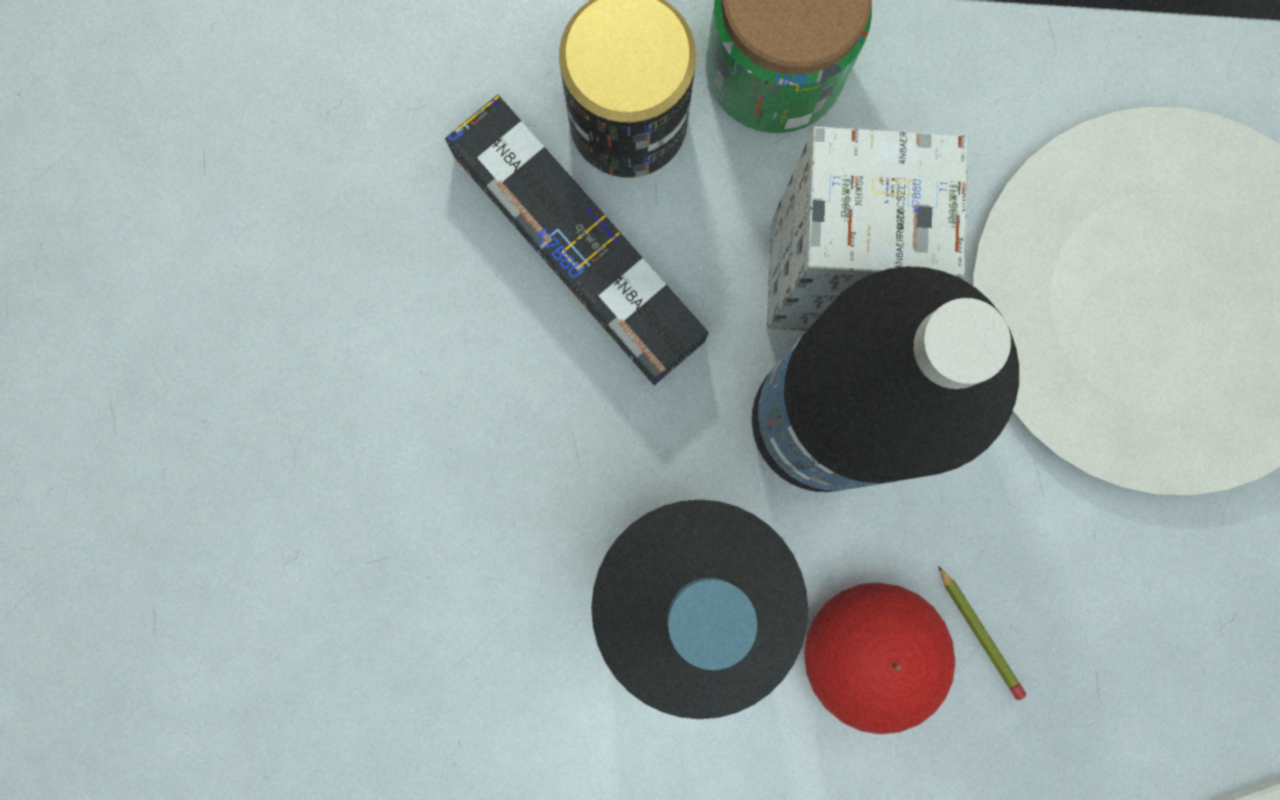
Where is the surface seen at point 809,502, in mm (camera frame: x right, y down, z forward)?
(103, 62, 710)

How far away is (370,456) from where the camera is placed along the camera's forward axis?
0.712 m

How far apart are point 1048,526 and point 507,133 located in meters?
0.402

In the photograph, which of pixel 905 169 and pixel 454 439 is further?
pixel 454 439

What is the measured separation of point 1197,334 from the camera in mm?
718

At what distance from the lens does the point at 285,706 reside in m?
0.696

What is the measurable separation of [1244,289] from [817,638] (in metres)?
0.348

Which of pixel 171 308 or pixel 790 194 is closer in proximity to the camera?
pixel 790 194

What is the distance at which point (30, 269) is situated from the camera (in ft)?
2.371

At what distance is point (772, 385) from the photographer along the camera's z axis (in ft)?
2.019

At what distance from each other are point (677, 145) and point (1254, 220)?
36.0cm

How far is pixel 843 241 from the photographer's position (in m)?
0.549

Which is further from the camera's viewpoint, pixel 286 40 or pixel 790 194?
pixel 286 40

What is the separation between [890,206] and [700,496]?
23.3 centimetres

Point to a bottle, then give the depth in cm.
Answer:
(699, 609), 39.6 cm

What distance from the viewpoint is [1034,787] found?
693 millimetres

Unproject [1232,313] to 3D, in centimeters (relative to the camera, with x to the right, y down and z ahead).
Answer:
(36.5, -5.3, 72.0)

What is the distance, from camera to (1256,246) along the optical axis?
2.376 feet
